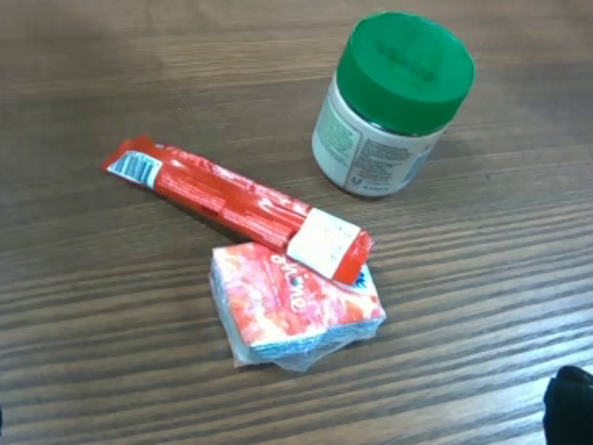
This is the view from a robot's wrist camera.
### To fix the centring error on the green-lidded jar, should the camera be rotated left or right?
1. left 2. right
2. right

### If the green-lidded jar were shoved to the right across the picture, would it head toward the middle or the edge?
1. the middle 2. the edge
2. the edge

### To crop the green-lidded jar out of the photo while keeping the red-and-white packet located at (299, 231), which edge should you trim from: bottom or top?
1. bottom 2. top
2. top

